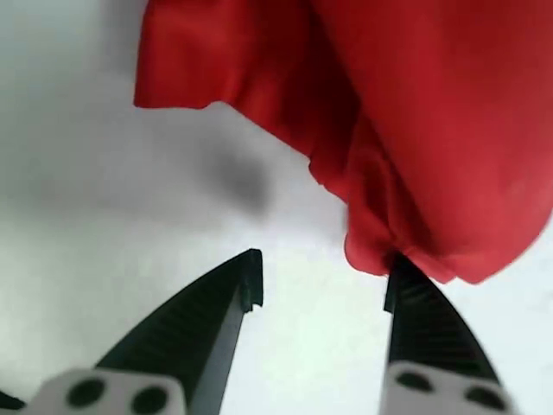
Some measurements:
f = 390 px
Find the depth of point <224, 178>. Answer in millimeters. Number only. 128
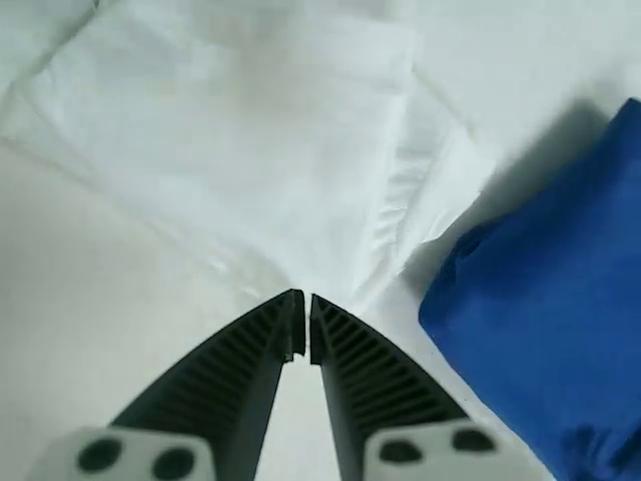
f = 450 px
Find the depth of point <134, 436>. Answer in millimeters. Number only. 74
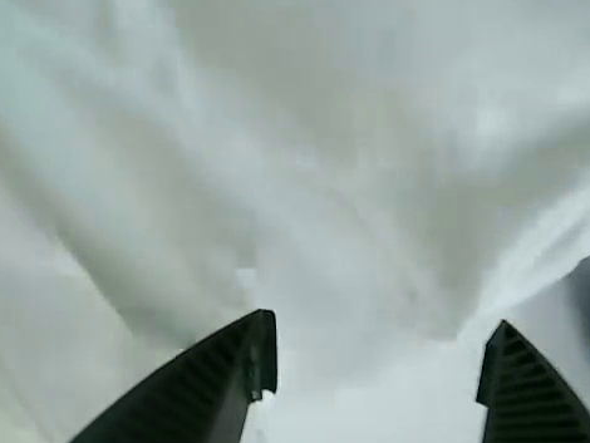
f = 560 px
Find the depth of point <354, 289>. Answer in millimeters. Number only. 150
